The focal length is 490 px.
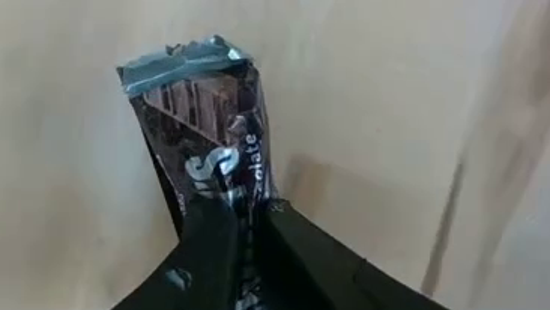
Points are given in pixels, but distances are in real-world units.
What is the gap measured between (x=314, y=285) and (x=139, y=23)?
85mm

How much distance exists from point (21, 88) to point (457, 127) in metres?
0.115

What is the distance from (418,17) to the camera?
13.5 cm

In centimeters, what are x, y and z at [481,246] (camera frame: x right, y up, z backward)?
(5.4, -2.4, -13.8)

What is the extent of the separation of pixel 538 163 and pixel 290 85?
0.070 meters

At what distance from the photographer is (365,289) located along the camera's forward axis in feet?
0.224

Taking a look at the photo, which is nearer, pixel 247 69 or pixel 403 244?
pixel 247 69

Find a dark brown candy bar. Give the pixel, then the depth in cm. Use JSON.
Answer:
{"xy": [209, 139], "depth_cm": 10.5}

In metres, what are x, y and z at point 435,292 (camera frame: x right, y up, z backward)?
(0.042, -0.036, -0.137)

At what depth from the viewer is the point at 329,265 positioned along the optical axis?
0.249ft

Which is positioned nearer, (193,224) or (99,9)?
(193,224)

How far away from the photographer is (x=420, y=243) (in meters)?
0.136

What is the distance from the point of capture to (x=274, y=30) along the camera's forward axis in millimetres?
129

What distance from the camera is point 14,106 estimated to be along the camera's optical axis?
11.9 cm

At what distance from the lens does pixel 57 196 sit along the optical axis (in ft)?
0.399

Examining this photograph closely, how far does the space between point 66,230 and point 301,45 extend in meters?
0.078

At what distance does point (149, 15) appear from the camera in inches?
4.88

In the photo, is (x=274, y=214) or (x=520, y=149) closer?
(x=274, y=214)
